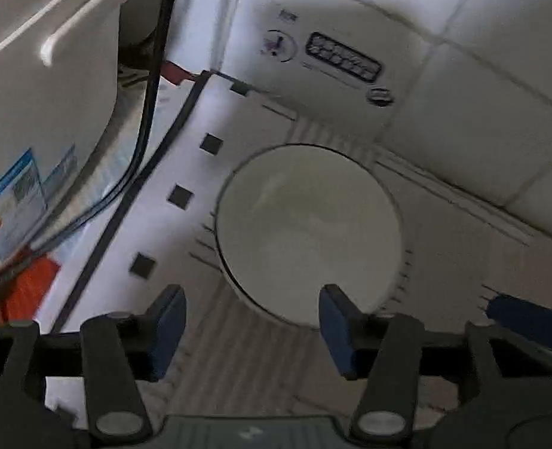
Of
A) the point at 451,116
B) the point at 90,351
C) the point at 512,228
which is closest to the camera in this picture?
the point at 90,351

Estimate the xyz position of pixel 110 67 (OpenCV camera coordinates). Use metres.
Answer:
(-0.097, -0.092, 0.238)

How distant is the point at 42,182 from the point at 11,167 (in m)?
0.040

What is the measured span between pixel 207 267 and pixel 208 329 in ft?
0.139

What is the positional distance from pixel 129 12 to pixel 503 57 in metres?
0.296

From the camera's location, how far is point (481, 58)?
0.920 feet

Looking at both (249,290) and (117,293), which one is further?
(117,293)

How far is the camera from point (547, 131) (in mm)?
309

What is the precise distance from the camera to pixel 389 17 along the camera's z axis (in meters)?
0.280

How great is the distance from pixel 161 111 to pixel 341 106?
14.8 centimetres

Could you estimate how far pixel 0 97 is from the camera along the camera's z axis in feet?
0.491

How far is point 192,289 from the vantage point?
28.2 centimetres

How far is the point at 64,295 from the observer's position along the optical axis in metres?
0.256

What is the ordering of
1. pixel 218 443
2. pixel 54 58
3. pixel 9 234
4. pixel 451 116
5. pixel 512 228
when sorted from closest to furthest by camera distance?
1. pixel 218 443
2. pixel 54 58
3. pixel 9 234
4. pixel 451 116
5. pixel 512 228

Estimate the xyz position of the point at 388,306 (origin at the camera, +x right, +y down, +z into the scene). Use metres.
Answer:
(0.082, 0.060, 0.313)

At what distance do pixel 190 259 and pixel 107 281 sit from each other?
5.7cm

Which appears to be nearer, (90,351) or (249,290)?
(90,351)

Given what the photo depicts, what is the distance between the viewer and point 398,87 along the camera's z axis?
1.076ft

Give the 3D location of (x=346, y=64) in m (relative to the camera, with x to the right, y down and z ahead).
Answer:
(0.056, -0.122, 0.324)

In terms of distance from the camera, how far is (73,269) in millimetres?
264

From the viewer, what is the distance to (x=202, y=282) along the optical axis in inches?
11.26

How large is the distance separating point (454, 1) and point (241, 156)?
0.192m

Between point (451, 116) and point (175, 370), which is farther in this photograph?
point (451, 116)
